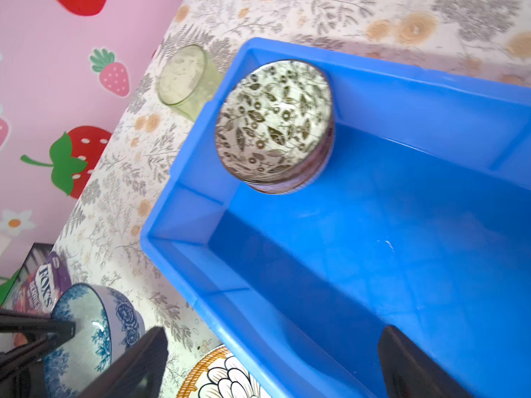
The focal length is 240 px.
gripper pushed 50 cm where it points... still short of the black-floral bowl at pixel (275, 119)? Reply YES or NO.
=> NO
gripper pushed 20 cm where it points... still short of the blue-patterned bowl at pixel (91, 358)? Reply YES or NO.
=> NO
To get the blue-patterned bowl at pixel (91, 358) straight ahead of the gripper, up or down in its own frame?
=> Down
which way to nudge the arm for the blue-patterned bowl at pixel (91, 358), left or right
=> Left
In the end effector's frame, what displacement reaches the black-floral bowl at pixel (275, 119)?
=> Right by 0.7 cm, up by 4.4 cm, forward by 22.6 cm
